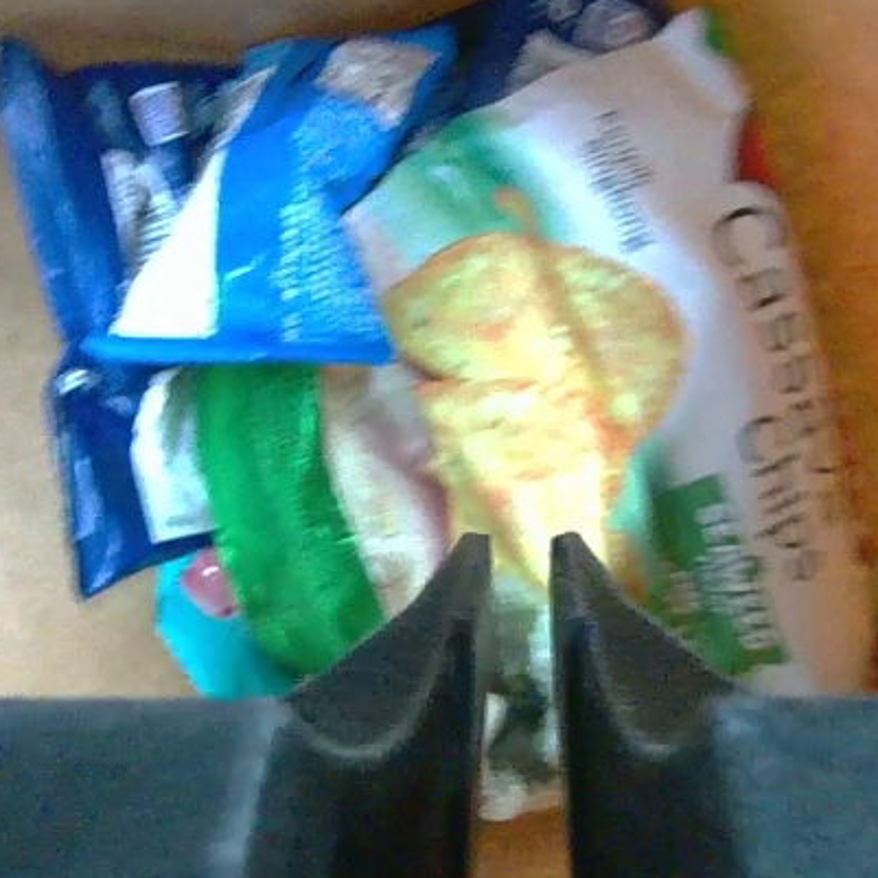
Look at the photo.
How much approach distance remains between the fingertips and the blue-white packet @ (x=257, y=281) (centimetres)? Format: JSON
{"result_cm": 8.1}
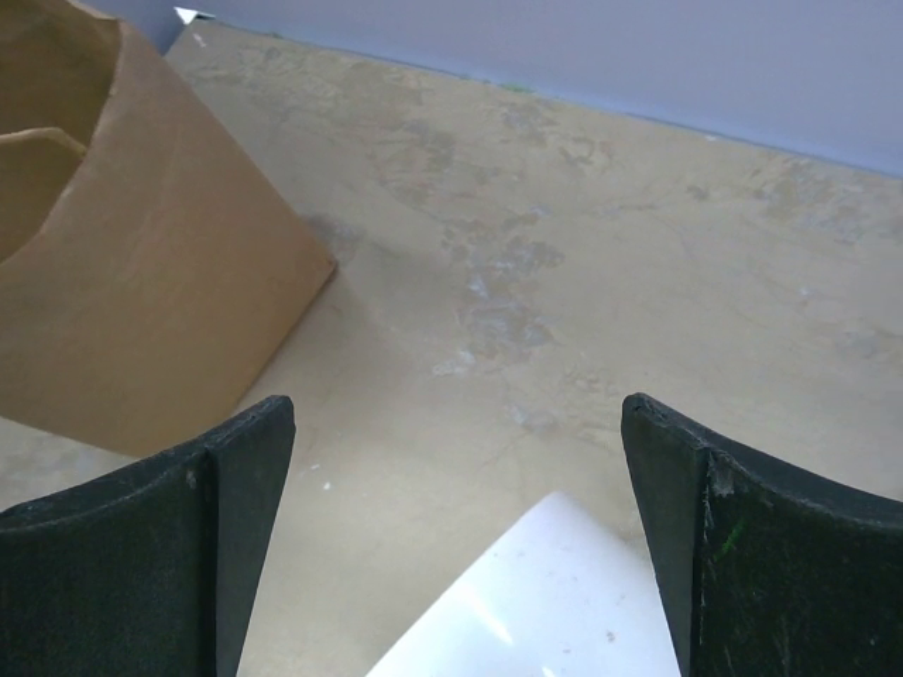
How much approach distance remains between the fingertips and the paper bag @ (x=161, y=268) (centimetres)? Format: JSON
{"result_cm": 18.3}
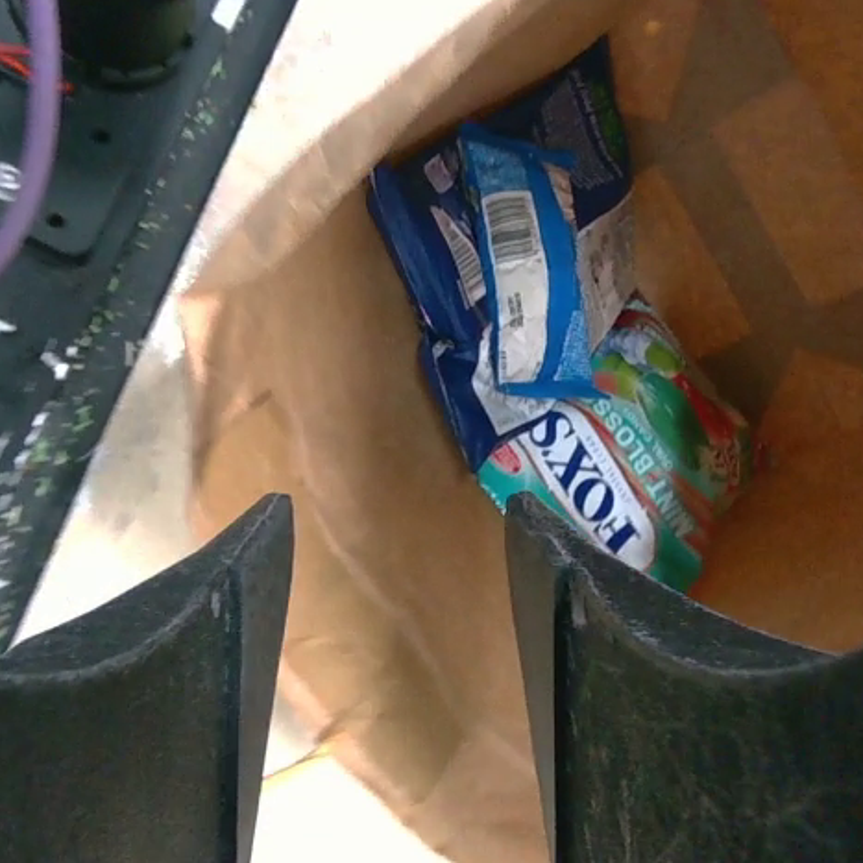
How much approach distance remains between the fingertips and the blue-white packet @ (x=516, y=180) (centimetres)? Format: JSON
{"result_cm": 20.6}
